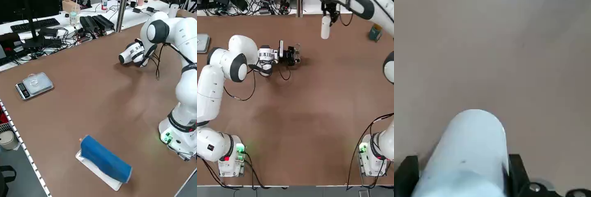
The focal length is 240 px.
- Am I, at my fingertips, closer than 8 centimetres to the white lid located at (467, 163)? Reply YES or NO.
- YES
